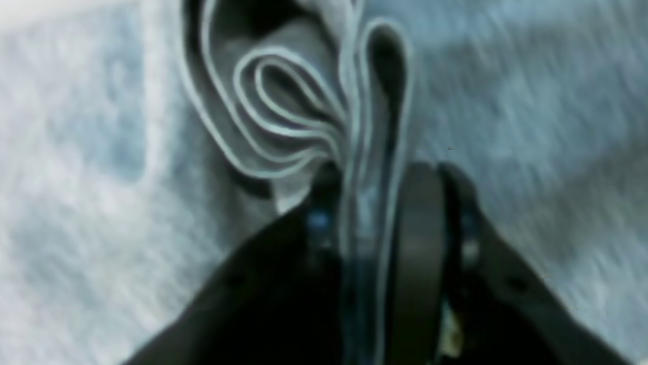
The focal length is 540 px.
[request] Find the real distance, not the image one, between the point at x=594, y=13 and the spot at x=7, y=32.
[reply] 17.8 centimeters
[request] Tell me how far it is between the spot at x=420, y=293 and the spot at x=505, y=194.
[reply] 5.7 centimeters
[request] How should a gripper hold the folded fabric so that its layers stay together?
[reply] Pinch all the layers together gently but firmly, and move slowly so none slip out.
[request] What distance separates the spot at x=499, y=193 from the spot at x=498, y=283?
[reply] 6.0 centimeters
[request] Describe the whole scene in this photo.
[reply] A close-up, blurry view shows mottled fabric filling most of the frame. Near the middle the fabric is bunched into looping folds with pale edges. Dark shapes that look like gripper fingers come in from the bottom edge.
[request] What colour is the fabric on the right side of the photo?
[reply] Greyish blue
